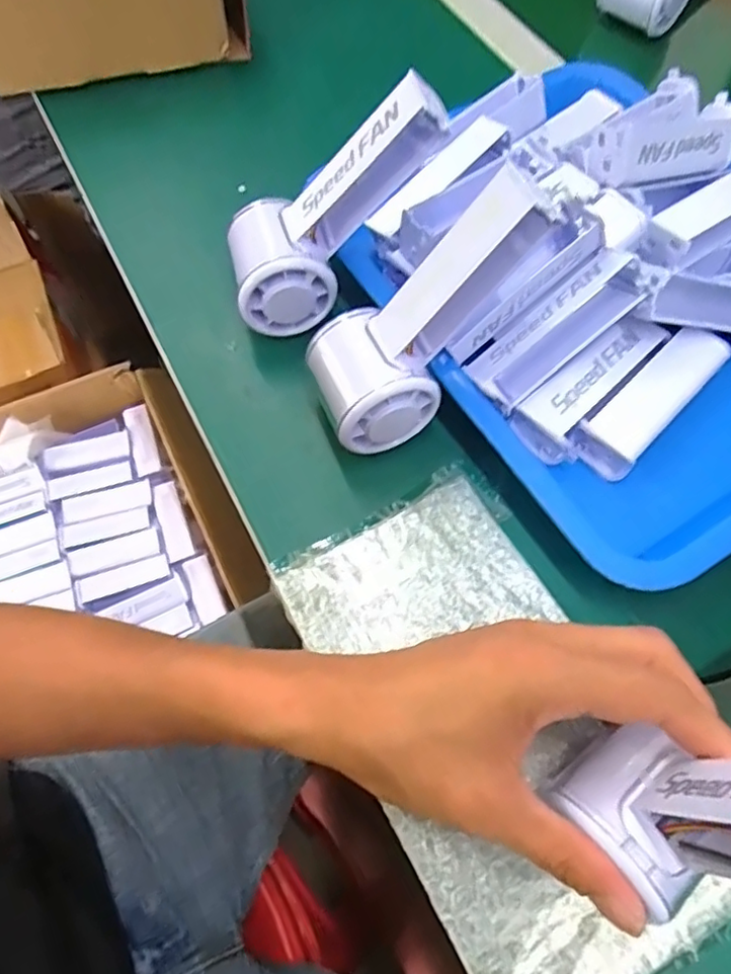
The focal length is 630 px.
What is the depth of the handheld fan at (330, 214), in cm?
35.1
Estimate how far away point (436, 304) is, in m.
0.283
